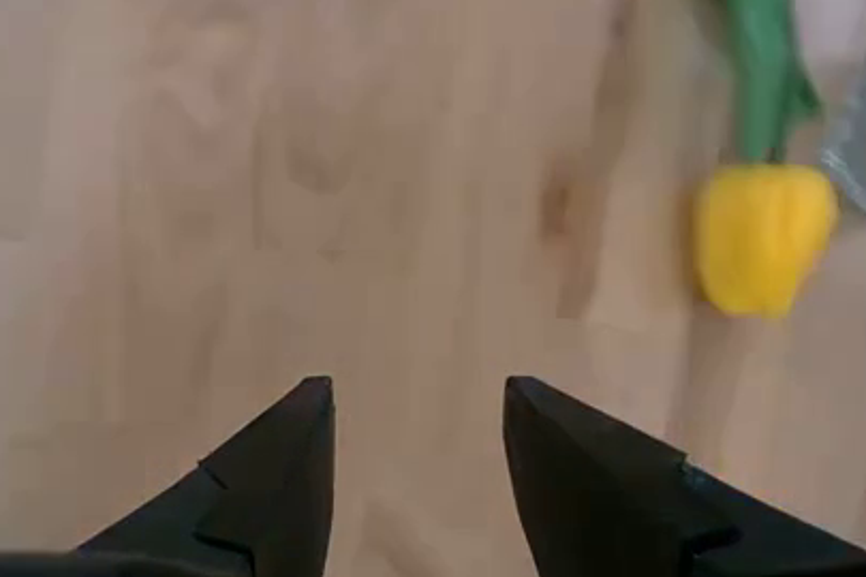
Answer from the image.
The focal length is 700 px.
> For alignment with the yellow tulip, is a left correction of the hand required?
no
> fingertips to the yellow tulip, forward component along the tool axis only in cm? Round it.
Roughly 9 centimeters ahead of the tips.
